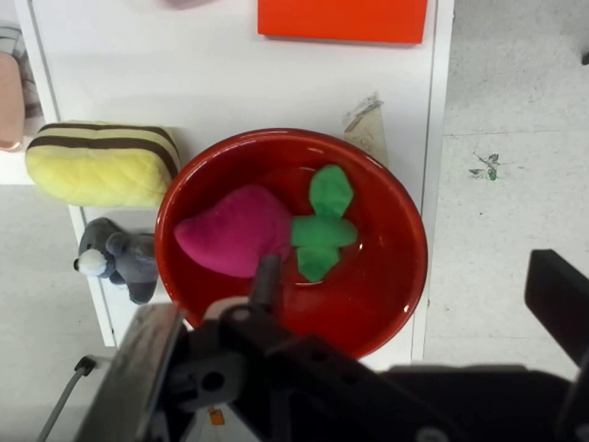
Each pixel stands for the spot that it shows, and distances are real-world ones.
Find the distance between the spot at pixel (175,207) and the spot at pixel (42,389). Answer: 173.5 centimetres
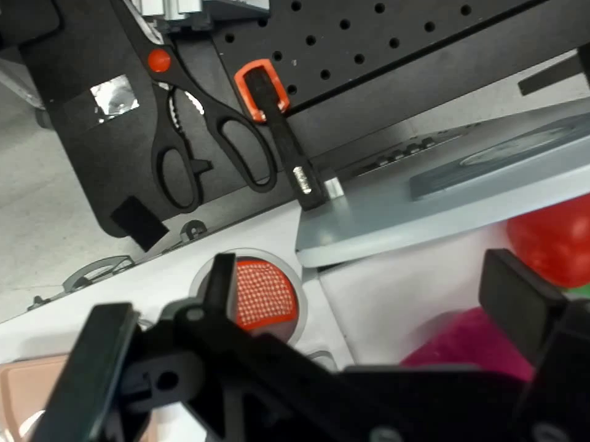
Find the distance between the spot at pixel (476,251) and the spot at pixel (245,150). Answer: 18.3 centimetres
